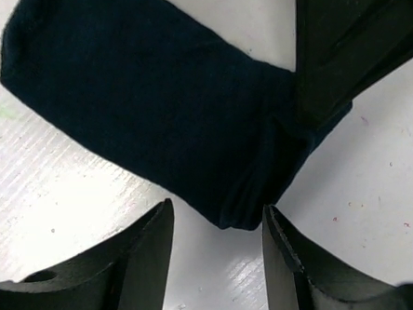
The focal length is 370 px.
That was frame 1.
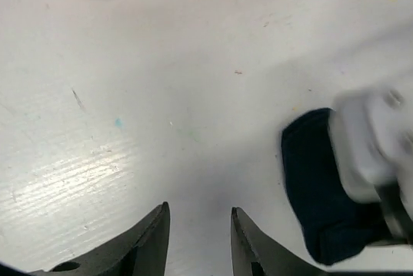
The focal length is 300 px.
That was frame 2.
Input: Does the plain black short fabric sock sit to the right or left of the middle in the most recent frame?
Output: right
